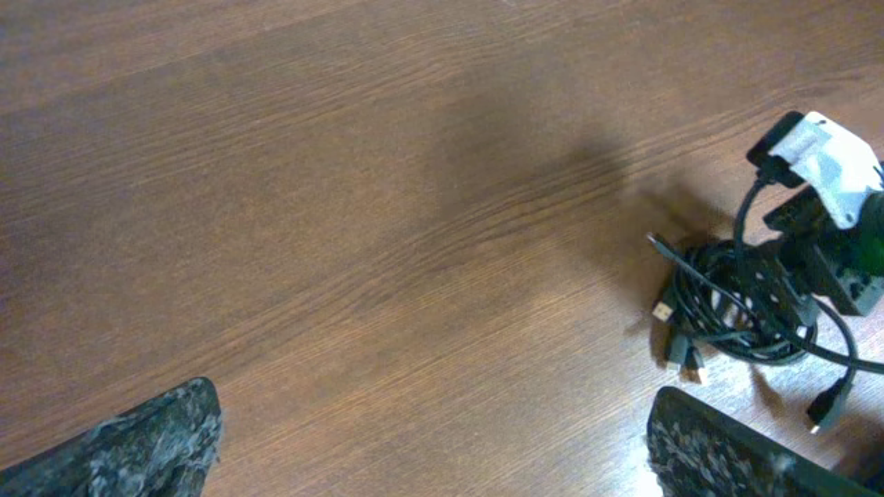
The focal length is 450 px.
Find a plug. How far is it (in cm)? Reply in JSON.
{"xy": [826, 406], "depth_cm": 38.8}
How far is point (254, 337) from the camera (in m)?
0.354
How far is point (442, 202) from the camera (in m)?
0.399
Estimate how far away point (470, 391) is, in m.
0.364
